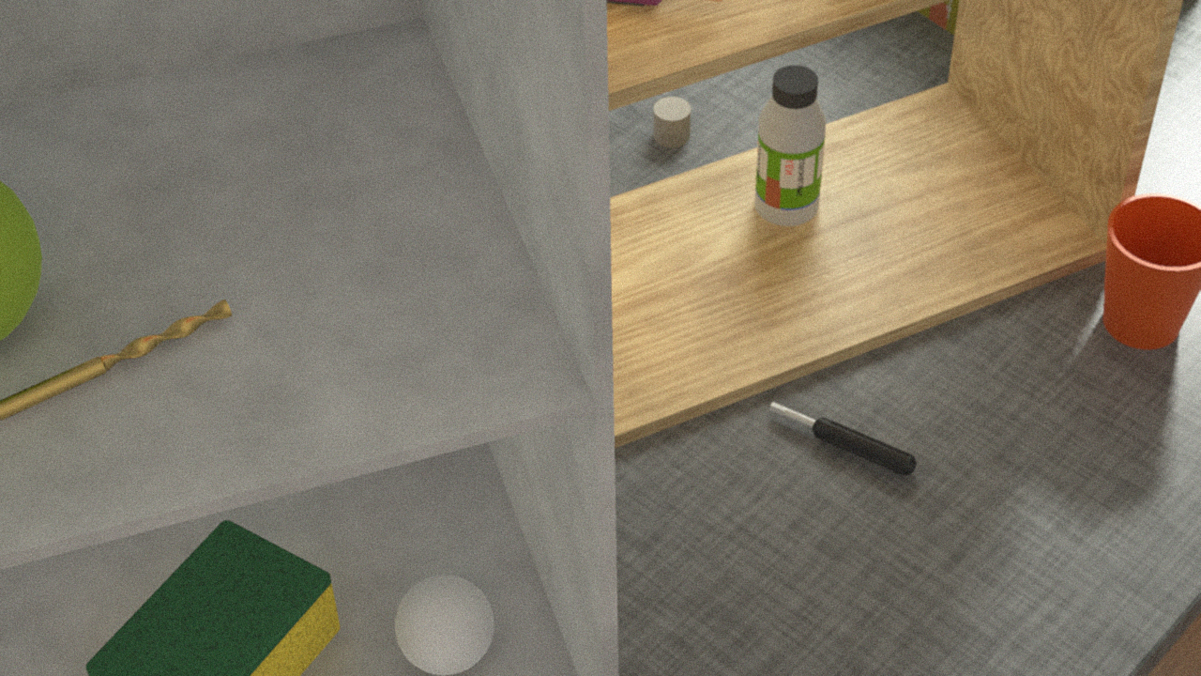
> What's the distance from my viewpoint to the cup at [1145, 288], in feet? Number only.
4.1
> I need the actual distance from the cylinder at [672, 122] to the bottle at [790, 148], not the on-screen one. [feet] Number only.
0.4
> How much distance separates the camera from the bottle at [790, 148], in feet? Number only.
4.3
